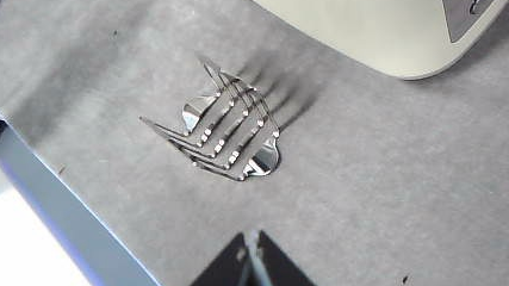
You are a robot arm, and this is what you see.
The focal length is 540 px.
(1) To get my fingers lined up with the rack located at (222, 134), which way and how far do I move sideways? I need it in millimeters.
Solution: Left: 26 millimeters.
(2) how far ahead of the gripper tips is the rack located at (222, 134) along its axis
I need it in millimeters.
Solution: 349 millimeters.
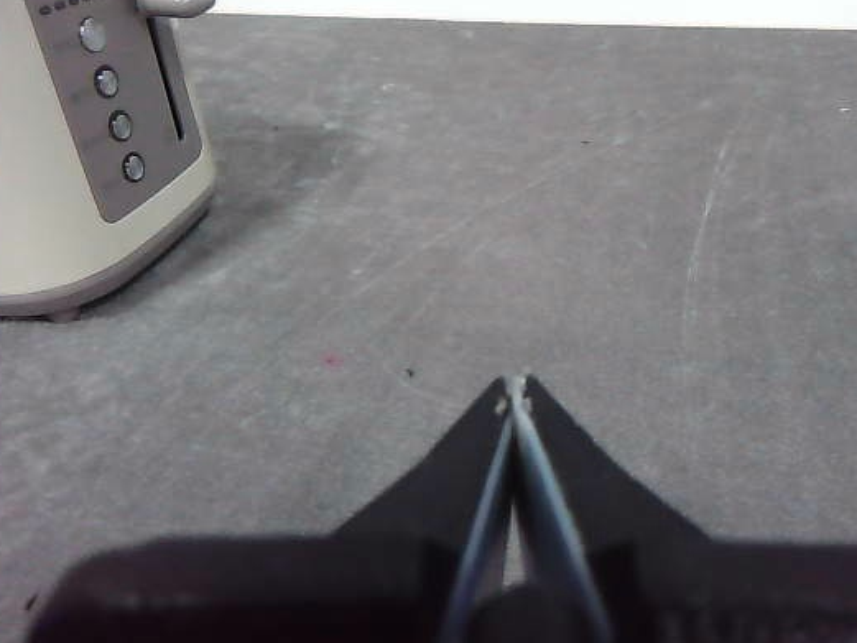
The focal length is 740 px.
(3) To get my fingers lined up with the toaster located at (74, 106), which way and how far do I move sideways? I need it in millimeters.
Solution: Left: 185 millimeters.
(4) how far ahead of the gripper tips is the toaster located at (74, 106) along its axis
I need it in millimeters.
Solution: 210 millimeters.
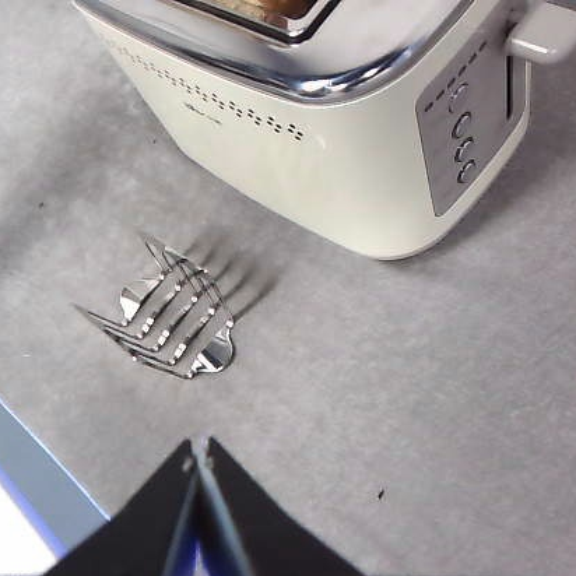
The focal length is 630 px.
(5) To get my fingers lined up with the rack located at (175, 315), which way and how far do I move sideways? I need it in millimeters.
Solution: Left: 19 millimeters.
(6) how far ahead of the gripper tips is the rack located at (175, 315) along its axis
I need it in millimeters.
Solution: 351 millimeters.
